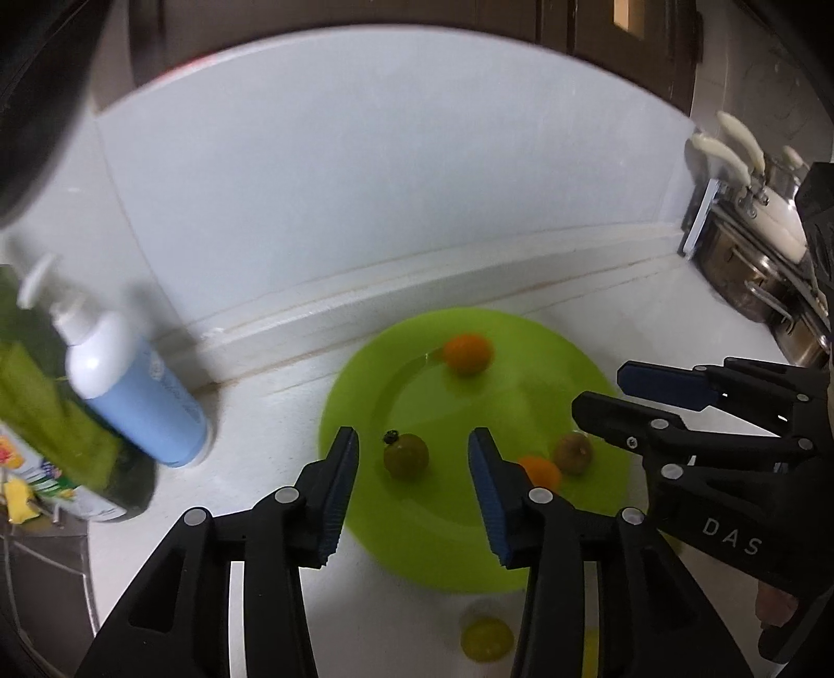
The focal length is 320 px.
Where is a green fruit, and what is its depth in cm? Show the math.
Location: (406, 452)
Edge pixels: (405, 480), (406, 433)
Apparent size = √((406 − 405)² + (480 − 433)²) = 47 px
Physical size ≈ 2.9 cm
Depth = focal length × physical size ÷ apparent size = 320 × 2.9 ÷ 47 = 19.7 cm
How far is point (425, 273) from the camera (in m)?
0.267
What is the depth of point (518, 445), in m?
0.207
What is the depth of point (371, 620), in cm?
13.8
